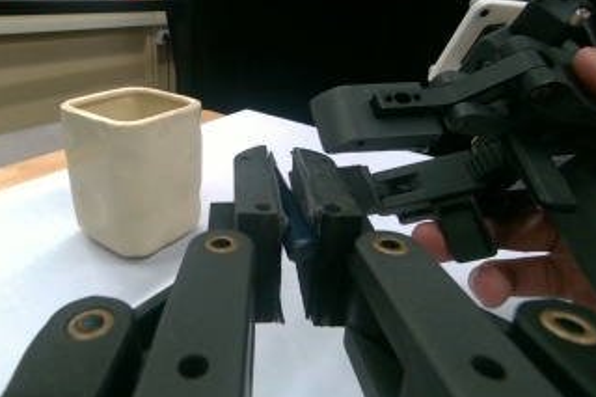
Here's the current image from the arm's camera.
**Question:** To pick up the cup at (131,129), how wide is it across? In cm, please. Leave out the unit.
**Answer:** 9.7

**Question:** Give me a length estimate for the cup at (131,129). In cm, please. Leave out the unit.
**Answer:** 13.6

